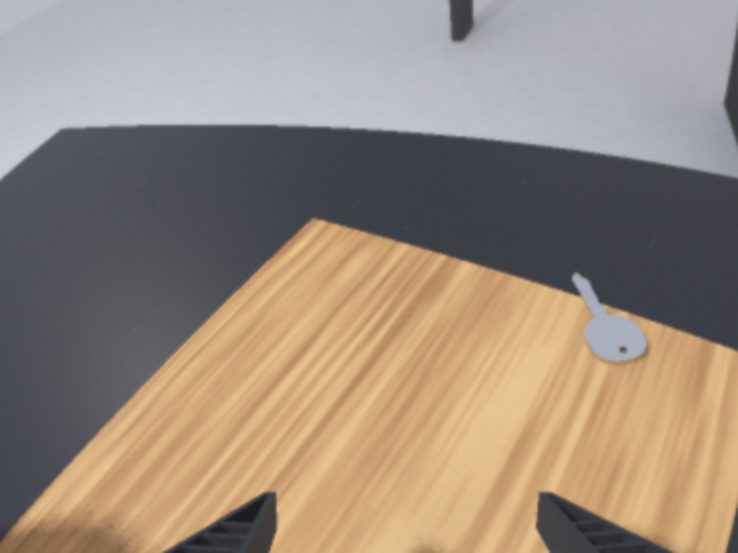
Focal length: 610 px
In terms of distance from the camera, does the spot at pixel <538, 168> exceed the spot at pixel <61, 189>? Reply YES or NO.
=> NO
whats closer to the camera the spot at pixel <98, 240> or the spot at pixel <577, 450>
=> the spot at pixel <577, 450>
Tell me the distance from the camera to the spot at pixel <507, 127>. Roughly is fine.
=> 1718 mm
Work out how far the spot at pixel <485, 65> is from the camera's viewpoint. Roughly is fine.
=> 2106 mm
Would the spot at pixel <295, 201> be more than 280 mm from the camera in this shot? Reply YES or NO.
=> YES
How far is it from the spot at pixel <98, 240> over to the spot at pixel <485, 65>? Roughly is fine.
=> 1994 mm
